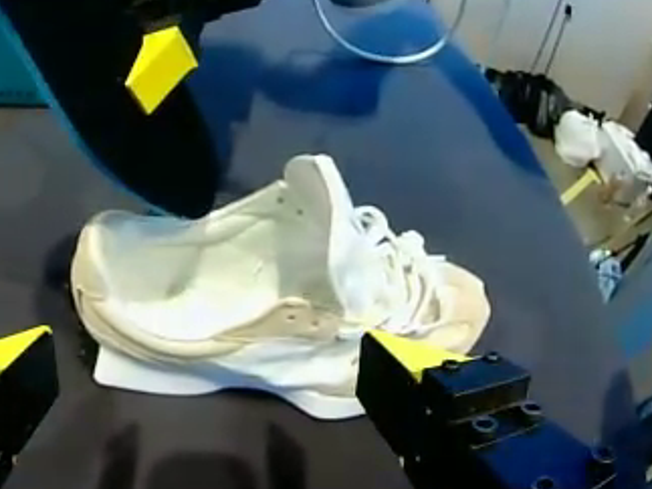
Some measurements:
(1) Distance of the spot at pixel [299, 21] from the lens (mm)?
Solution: I'd estimate 654 mm.
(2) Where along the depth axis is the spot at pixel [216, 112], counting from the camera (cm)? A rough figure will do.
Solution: Looks like 45 cm.
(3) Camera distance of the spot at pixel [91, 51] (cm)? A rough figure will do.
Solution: The spot at pixel [91, 51] sits about 14 cm away.
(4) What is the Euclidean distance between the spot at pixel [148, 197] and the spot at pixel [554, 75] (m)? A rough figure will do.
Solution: Estimated: 2.72 m.
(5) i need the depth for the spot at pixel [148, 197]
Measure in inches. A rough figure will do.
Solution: I'd estimate 7 in.
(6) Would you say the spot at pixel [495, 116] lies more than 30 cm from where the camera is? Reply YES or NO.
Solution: YES
